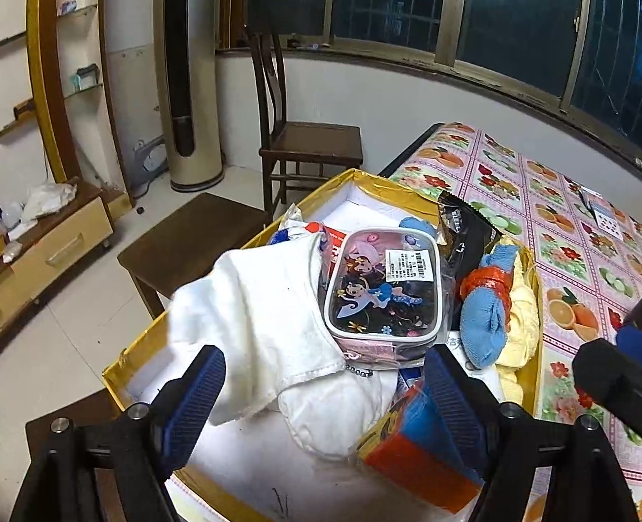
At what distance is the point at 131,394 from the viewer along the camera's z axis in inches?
5.95

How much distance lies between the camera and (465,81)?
3.597 feet

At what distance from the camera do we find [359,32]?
132.9 centimetres

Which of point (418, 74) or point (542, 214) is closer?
point (542, 214)

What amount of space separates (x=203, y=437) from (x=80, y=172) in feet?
6.056

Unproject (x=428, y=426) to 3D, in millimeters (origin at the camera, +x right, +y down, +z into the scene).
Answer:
(46, 71, 110)

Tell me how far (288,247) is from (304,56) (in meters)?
1.634

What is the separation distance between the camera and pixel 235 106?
1752mm

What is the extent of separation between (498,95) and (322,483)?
4.905ft

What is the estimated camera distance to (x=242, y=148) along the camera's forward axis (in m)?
1.945

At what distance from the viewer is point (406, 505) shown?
0.424ft

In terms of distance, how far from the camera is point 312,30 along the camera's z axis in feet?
4.421

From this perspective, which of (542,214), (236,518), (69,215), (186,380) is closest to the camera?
(186,380)

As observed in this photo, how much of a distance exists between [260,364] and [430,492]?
107 mm

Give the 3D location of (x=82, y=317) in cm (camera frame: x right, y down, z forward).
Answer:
(-106.1, 24.5, 103.0)

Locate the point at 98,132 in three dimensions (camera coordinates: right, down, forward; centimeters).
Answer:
(-131.7, -76.4, 132.5)

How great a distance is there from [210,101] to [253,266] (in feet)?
5.919

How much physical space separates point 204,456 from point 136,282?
2.257 ft

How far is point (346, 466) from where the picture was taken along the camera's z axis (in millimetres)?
148

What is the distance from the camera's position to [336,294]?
0.179m

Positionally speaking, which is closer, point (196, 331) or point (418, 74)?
point (196, 331)

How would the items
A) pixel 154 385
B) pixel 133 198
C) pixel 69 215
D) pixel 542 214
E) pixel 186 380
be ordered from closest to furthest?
pixel 186 380, pixel 154 385, pixel 542 214, pixel 69 215, pixel 133 198

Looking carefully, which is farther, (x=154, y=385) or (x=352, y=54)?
(x=352, y=54)
